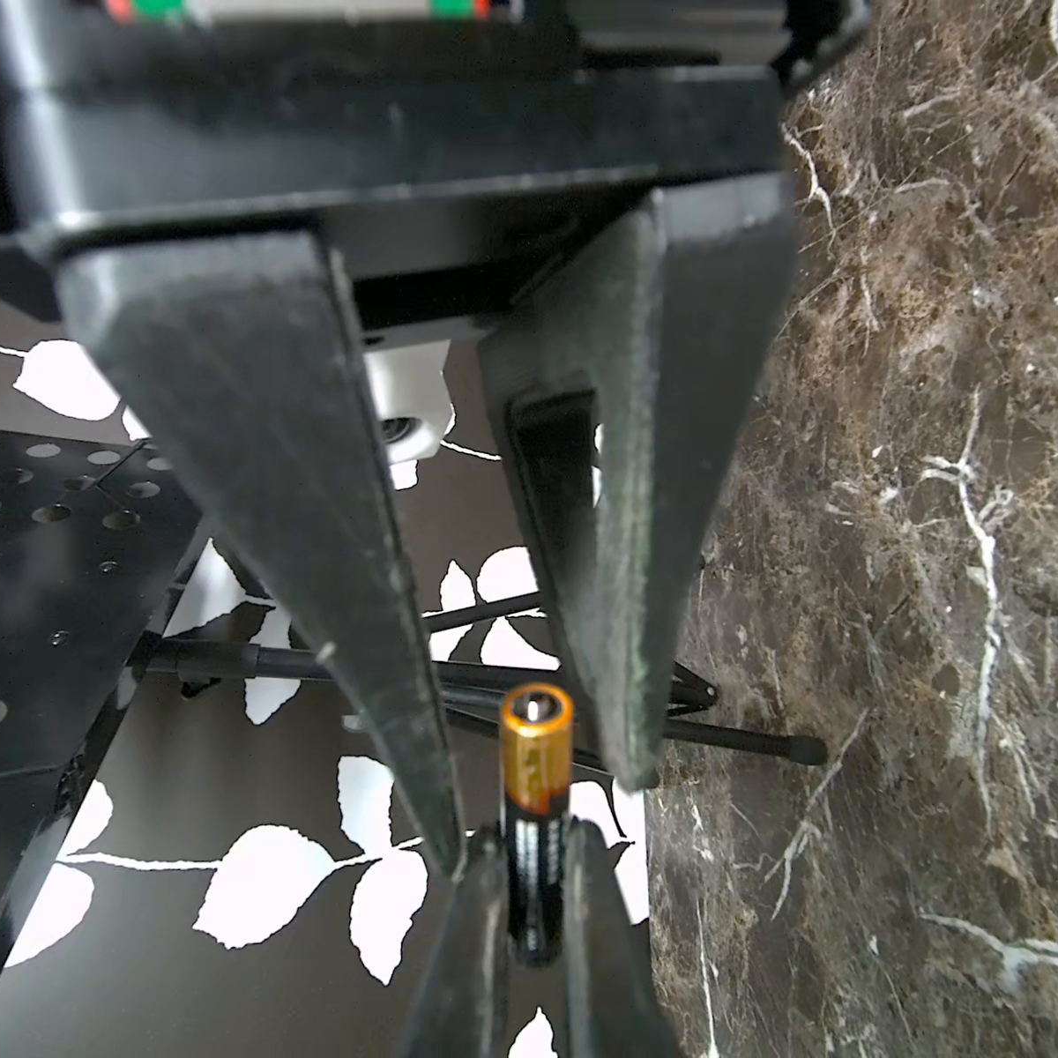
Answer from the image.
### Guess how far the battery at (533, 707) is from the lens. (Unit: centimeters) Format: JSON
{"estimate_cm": 8.2}

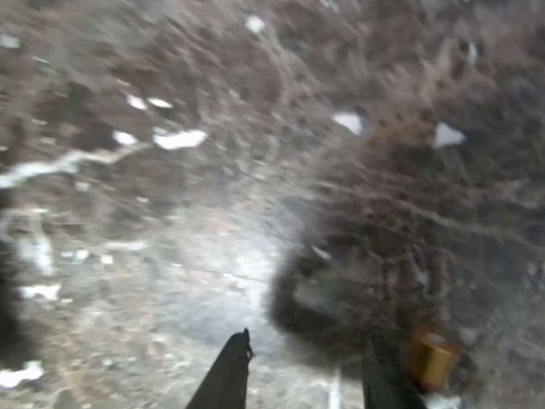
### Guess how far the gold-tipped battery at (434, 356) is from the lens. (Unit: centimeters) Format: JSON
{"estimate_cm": 9.8}

